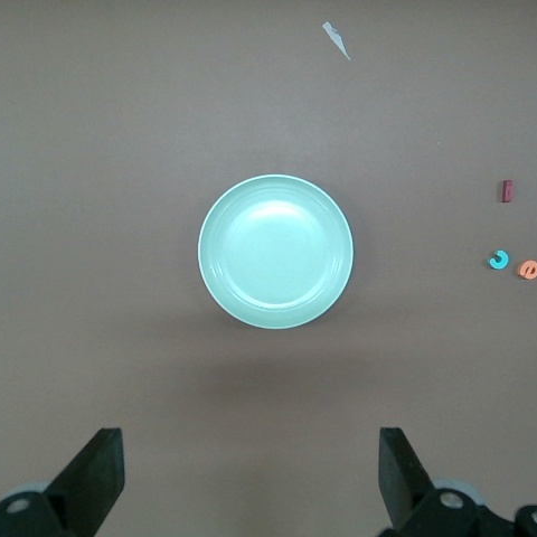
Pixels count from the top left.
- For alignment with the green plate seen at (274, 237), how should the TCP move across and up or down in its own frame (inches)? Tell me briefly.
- Approximately 0.1 inches to the right and 2.9 inches up.
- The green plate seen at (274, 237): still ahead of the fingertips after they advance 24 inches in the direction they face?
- no
